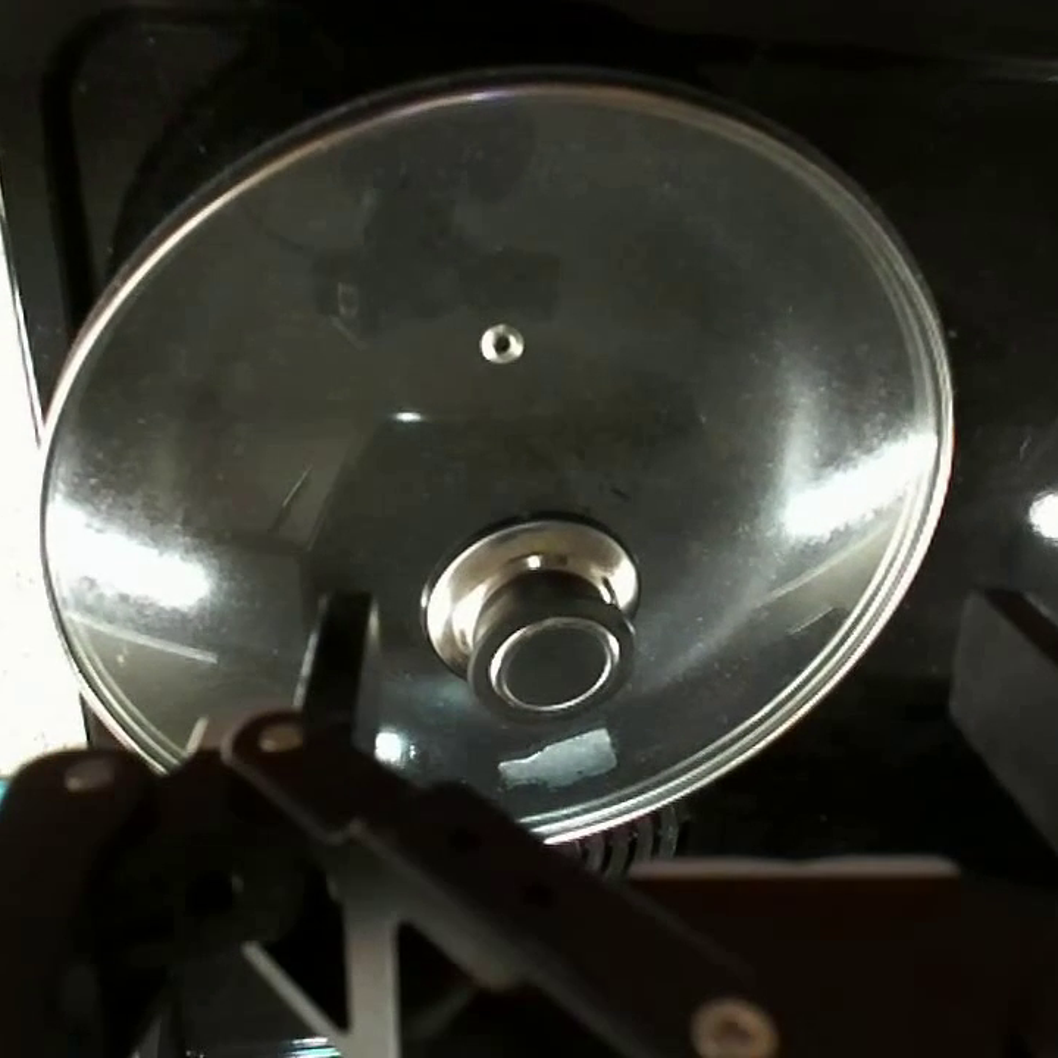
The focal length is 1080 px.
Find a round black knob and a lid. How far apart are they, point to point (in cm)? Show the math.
Round black knob: at (548, 663), depth ≈ 28.1 cm
Lid: at (509, 379), depth ≈ 27.0 cm
Offset across the image ≈ 7.3 cm
Depth offset = 28.1 - 27.0 = 1.1 cm
Distance = √(offset across the image² + depth offset²) = √(7.3² + 1.1²) = 7.4 cm
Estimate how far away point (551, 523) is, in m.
0.29
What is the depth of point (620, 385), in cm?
28.0
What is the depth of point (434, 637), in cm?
30.0
